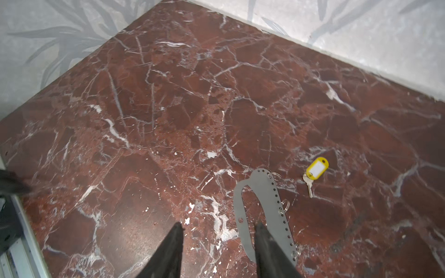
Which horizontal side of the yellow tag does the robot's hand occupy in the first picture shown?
Left
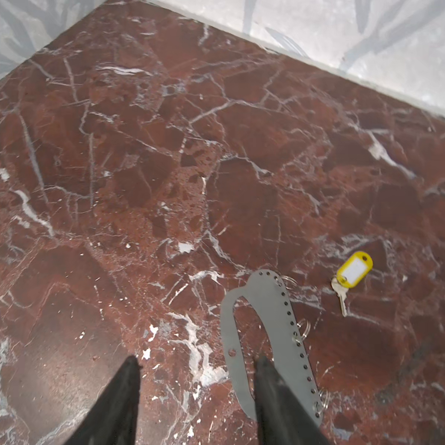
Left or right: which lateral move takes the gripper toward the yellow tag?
Right
